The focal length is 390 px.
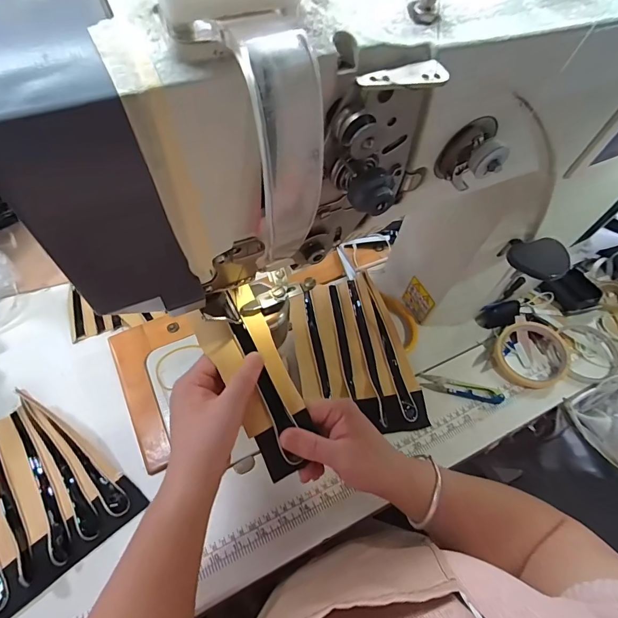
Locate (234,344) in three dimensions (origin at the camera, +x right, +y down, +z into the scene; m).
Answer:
(-0.066, 0.031, 0.342)

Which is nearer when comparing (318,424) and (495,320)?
(318,424)

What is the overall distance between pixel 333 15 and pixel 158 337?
455 millimetres

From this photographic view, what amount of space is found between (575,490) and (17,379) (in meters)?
1.309

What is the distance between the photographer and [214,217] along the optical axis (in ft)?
0.619

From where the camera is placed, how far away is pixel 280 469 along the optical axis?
32.3 centimetres

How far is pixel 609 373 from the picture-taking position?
52.6cm

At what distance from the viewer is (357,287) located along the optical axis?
0.558 metres

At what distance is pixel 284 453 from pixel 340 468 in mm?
48

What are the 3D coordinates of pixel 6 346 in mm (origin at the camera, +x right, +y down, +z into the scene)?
(-423, 53, 539)

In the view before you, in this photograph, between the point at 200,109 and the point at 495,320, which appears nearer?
the point at 200,109

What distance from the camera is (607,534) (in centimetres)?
104.9

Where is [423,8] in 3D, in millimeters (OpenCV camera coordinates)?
(49, -131, 170)

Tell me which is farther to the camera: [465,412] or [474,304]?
[474,304]

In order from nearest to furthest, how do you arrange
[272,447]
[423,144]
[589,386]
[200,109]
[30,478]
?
[200,109], [423,144], [272,447], [30,478], [589,386]

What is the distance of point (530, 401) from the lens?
0.512 m

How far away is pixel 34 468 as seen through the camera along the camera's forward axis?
0.441 metres

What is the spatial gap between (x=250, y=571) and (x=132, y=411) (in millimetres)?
225

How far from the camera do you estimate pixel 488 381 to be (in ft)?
1.732

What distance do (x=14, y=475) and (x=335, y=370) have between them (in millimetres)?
387

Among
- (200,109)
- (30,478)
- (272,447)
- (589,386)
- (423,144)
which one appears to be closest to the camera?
(200,109)

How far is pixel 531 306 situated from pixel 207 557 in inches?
20.91

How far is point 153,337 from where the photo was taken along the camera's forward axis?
52.5 centimetres
